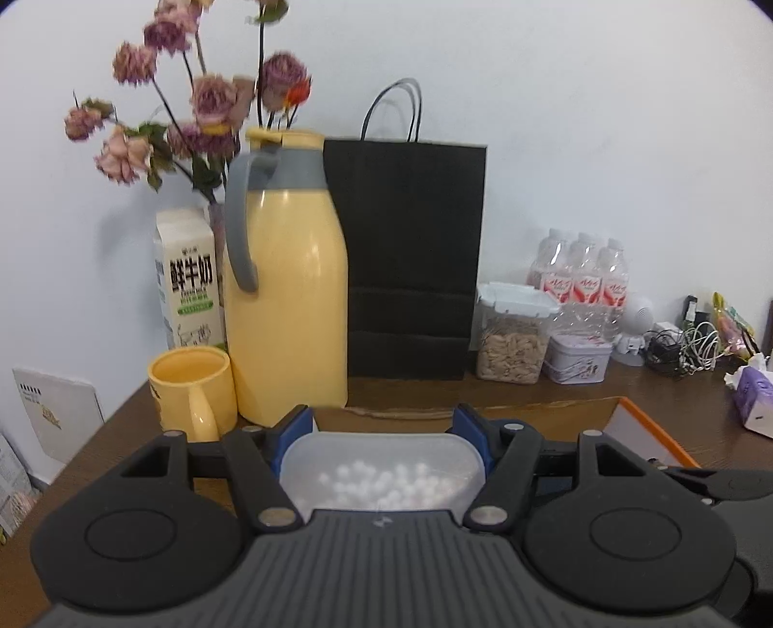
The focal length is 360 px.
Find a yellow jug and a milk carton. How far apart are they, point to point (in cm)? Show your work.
Yellow jug: pixel (285, 269), depth ≈ 32.9 cm
Milk carton: pixel (183, 240), depth ≈ 39.4 cm
Difference in the image plane ≈ 16.6 cm
Depth difference = 39.4 − 32.9 = 6.5 cm
Total distance = √(difference in the image plane² + depth difference²) = √(16.6² + 6.5²) = 17.8 cm
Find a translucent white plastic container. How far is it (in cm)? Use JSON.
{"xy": [328, 469], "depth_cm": 9.9}
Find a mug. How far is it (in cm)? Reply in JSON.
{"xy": [197, 402], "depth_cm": 29.7}
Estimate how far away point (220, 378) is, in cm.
33.8
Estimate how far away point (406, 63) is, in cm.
47.6
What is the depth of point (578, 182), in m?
0.54
